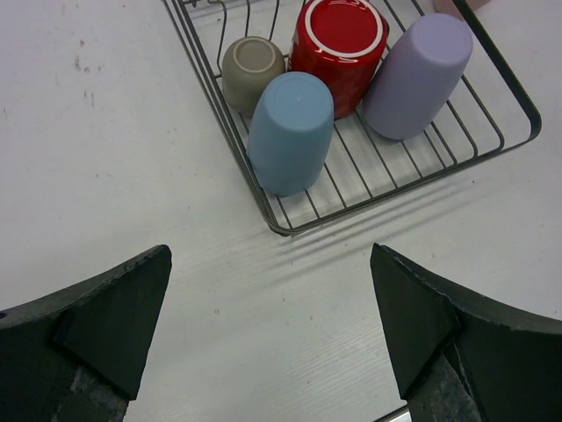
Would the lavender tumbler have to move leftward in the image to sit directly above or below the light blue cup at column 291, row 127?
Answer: Yes.
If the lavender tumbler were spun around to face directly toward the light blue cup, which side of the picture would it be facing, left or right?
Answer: Left.
